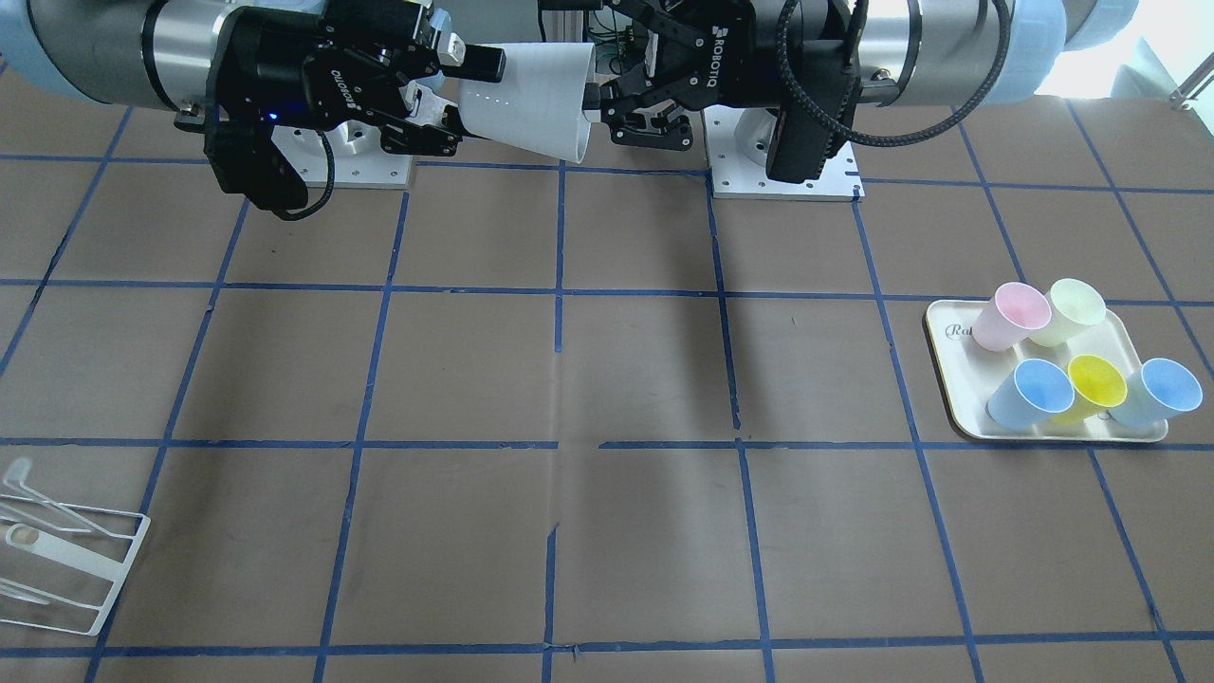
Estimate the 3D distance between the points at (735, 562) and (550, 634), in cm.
23.2
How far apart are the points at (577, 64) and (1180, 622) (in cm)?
92.5
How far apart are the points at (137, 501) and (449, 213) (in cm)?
55.8
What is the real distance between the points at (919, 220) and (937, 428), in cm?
36.8
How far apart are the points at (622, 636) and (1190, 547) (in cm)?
72.0
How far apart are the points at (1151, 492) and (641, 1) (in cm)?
92.2
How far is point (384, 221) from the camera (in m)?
1.023
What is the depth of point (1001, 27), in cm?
39.0
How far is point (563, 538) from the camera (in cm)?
79.4
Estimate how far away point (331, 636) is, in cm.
73.0
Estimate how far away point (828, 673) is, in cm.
73.6
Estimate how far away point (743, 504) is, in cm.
82.6
